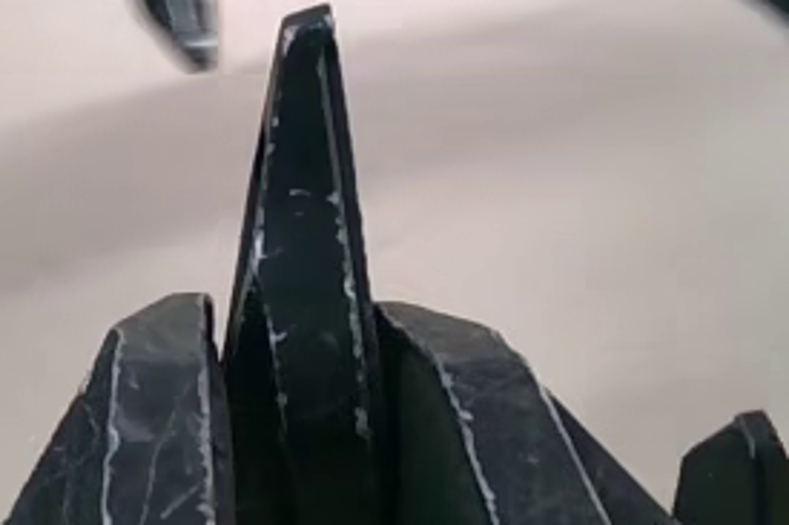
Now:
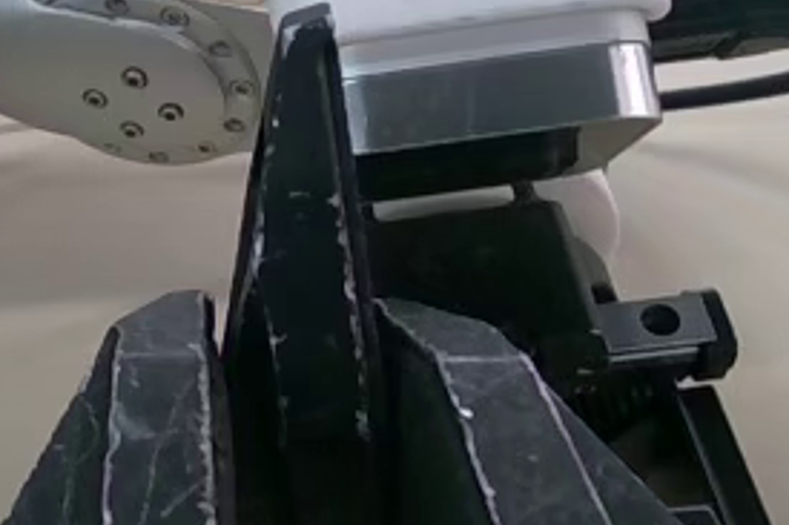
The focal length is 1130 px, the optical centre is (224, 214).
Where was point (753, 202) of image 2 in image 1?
[587, 204]
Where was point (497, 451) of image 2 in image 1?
on the gripper
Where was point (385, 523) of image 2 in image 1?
on the gripper
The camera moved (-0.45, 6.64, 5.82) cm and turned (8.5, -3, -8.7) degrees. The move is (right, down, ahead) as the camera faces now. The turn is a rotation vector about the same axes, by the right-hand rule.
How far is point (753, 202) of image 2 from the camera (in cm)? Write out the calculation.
In image 1: (587, 204)
Lens distortion: small
With the camera's turn undone = (587, 204) rotated by (-8.5, 3, 8.7) degrees = (643, 435)
Shift in y = 435 - 202 = 233 px
Pixels from centre = 435 - 214 = 221 px
Depth = (focal length * move down - pixels from centre * move ahead) / shift = (1130 * 6.64 - 221 * 5.82) / 233 = (7503.2 - 1286.22) / 233 = 6216.98 / 233 = 26.7 cm
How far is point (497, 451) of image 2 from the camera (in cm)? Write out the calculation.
In image 1: it moves with the camera, so can't triangulate
Depth by eye ≈ 7.0 cm
